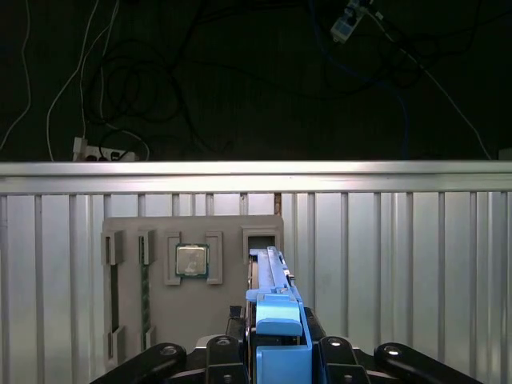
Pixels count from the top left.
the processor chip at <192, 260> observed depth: 34.9 centimeters
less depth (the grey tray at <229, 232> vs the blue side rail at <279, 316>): the blue side rail
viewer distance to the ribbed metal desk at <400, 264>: 37.9 centimeters
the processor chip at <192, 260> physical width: 3.6 centimeters
